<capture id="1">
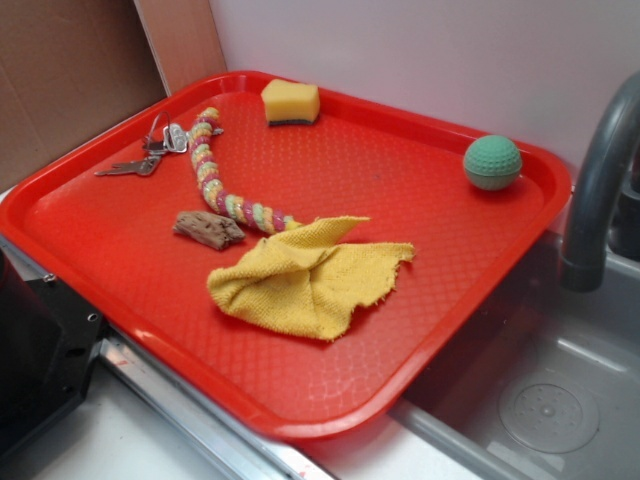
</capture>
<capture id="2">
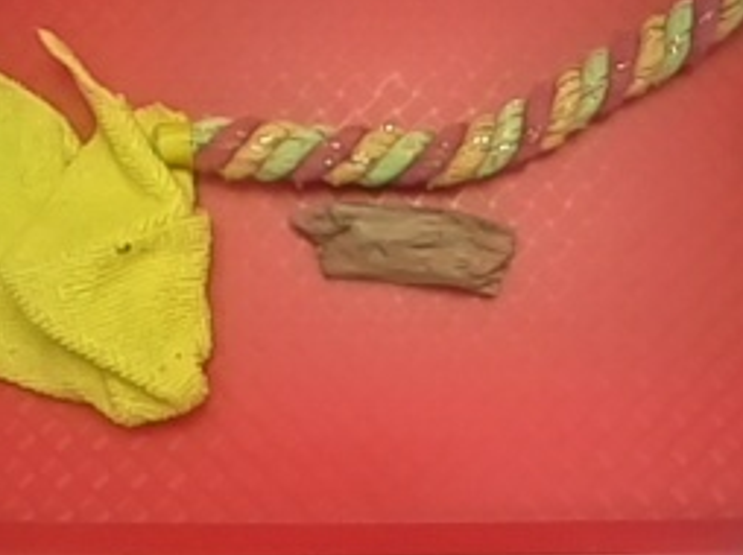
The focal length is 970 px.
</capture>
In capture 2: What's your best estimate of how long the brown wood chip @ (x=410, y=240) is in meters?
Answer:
0.066
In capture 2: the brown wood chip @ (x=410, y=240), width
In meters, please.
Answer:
0.023
